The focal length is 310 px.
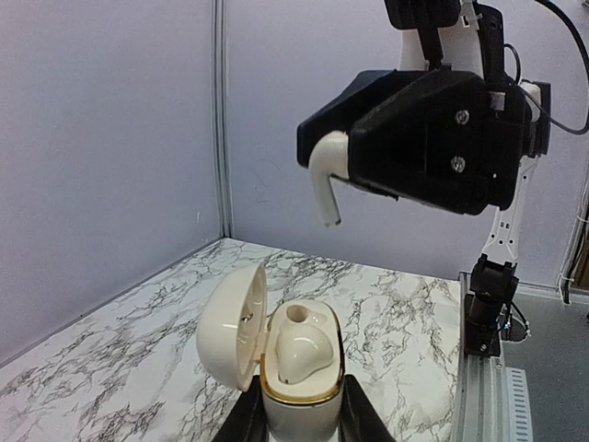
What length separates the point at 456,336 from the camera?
0.498 m

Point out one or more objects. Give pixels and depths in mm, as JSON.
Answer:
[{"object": "charging case", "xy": [299, 369], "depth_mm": 71}, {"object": "empty socket", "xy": [296, 314], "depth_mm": 93}]

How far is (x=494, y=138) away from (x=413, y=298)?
0.563 meters

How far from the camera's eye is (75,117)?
504 millimetres

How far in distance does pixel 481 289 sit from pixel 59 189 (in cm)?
83.3

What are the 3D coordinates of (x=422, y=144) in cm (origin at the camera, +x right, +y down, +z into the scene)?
(5.4, -3.7, 12.7)

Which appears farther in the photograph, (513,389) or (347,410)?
(513,389)

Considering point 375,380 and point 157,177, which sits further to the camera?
point 157,177

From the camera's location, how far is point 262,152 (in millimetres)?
884

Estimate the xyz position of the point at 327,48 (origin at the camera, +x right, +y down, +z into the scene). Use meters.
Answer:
(0.069, -0.453, 0.699)

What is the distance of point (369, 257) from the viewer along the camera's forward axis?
83.4 centimetres

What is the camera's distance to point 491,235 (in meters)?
0.472

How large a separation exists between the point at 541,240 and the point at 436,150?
2.338 feet

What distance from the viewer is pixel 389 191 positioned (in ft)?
0.349

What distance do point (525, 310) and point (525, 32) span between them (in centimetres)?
62.0

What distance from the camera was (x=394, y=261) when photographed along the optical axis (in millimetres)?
805

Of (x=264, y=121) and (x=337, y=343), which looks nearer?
(x=337, y=343)

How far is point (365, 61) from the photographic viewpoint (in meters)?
0.671
